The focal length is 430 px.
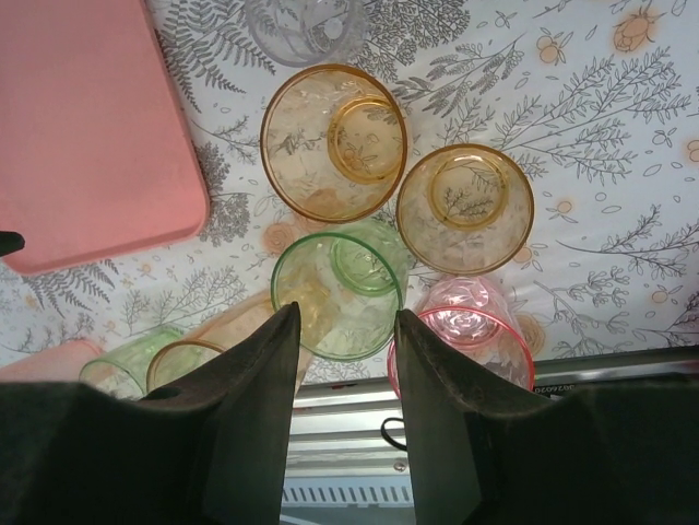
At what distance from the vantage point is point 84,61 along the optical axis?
1.162 feet

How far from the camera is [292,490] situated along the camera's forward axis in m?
0.445

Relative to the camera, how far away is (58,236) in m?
0.423

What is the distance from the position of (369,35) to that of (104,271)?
334mm

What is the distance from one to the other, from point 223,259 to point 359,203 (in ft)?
0.572

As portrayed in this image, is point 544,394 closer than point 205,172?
Yes

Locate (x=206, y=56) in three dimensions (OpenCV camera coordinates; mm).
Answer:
(-111, -157, 327)

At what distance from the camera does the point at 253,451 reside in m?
0.078

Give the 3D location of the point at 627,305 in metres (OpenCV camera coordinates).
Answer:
(0.193, 0.031, 0.297)

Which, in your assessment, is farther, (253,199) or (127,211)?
(127,211)

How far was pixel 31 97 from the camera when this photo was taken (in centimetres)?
38.1

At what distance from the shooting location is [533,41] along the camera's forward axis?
0.871 ft

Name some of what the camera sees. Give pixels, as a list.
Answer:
- green glass (339,290)

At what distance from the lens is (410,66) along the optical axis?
290mm

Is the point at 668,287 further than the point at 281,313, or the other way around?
the point at 668,287

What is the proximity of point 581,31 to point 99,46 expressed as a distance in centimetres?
35.7

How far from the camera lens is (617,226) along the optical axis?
0.284m

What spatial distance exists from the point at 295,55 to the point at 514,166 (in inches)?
7.21
